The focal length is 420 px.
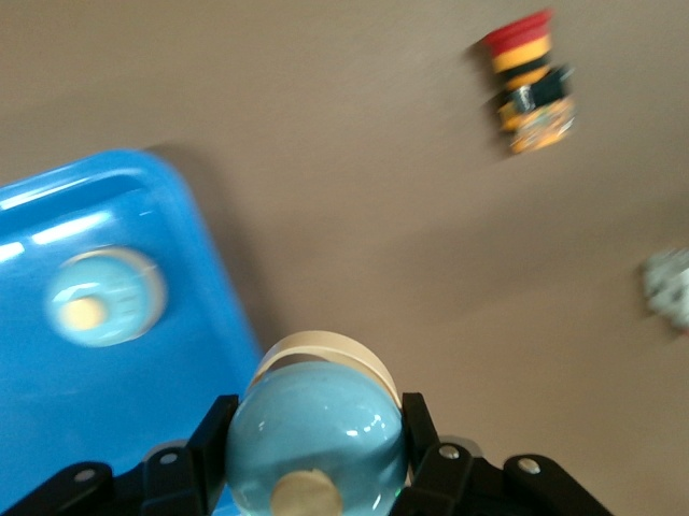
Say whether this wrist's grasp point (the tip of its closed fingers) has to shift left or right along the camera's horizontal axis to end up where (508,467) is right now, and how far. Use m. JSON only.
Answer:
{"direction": "right", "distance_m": 0.052}

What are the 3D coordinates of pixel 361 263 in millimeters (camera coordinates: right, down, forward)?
(10, 3, 296)

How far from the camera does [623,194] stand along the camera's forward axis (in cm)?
30.3

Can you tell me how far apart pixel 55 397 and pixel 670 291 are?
449 millimetres

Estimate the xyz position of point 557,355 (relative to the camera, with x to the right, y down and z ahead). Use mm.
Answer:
(167, 76, 329)

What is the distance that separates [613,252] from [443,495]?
29.4 centimetres

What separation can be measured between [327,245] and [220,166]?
0.088 m

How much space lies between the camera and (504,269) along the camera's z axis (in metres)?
0.307

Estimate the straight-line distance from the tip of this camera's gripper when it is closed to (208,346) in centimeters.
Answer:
15.8

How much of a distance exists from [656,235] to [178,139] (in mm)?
351

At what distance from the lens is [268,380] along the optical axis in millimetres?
133

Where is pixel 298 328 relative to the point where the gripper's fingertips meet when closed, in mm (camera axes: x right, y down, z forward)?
(-24, -10, 138)

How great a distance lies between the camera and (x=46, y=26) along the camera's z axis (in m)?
0.243

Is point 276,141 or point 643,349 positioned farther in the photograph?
point 643,349

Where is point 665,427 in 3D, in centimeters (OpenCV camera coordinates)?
(27.5, 14.5, 35.7)

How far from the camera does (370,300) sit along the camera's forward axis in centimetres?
30.3

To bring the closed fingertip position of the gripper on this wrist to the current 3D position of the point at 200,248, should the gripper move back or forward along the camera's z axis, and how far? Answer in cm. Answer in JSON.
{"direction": "forward", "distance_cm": 8.5}

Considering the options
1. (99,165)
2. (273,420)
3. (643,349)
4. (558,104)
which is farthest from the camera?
(643,349)

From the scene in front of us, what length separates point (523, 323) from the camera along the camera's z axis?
319 mm

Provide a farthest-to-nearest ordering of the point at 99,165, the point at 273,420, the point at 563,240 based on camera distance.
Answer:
the point at 563,240, the point at 99,165, the point at 273,420

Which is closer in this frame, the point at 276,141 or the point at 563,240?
the point at 276,141

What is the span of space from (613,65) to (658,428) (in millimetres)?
302

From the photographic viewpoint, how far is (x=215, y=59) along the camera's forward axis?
0.841 ft

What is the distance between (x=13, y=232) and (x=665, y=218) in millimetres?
457

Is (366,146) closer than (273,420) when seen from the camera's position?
No

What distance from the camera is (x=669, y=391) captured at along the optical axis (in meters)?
0.348

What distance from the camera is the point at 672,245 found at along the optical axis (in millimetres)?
317
